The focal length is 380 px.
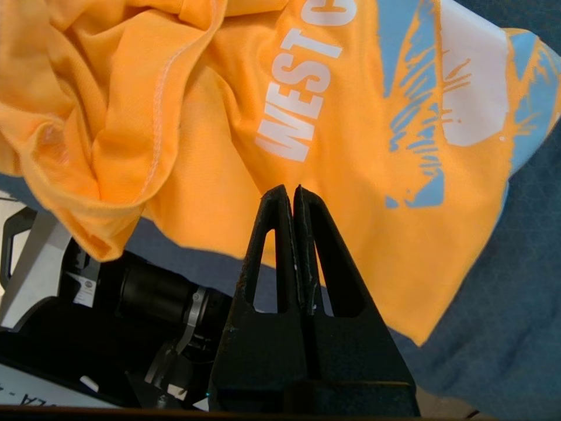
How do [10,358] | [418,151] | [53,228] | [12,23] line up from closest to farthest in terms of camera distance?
1. [12,23]
2. [418,151]
3. [10,358]
4. [53,228]

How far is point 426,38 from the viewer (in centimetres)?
16.4

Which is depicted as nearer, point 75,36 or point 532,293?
point 75,36

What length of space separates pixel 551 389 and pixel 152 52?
11.12 inches

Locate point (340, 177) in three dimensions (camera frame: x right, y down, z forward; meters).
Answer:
(0.027, -0.015, 0.175)

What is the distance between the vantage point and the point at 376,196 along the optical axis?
0.177 metres

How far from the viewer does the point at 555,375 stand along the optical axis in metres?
0.225

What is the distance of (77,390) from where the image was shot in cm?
34.4

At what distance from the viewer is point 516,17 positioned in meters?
0.177

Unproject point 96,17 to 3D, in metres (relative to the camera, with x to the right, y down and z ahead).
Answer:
(-0.079, -0.083, 0.157)

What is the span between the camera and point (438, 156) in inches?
6.84

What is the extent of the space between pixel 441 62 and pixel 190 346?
61.6cm

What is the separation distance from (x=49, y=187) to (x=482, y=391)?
0.884ft

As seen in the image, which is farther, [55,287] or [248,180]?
[55,287]

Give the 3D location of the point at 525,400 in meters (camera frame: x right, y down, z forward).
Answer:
(0.149, 0.116, 0.237)

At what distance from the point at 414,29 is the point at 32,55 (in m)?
0.158

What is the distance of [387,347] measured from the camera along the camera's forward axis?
0.262ft

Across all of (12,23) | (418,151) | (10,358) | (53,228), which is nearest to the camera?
(12,23)

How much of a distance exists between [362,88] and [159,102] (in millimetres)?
87

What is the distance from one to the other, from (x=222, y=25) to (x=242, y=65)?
0.76 inches

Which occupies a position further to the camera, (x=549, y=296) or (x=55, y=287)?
(x=55, y=287)

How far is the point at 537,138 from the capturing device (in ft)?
0.551

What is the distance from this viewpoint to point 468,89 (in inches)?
6.55
